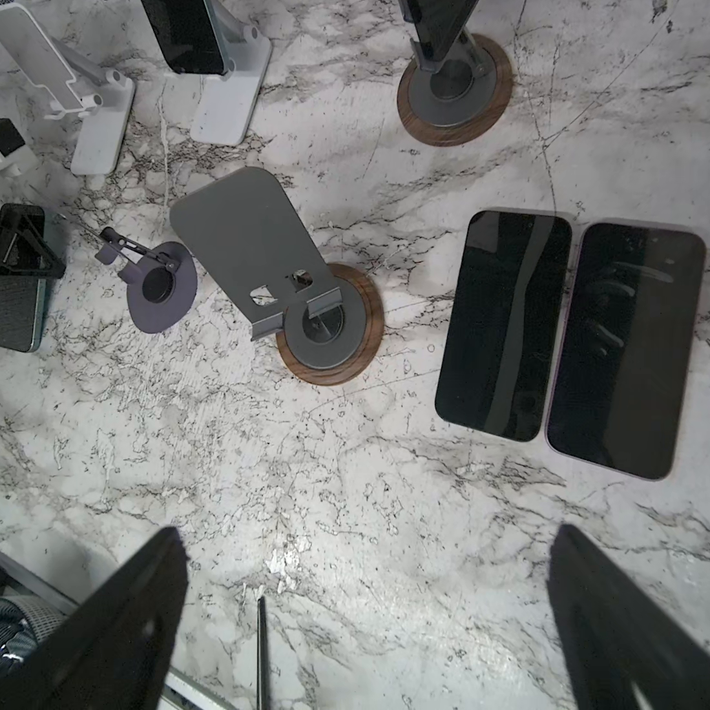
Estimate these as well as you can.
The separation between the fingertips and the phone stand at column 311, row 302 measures eight inches.
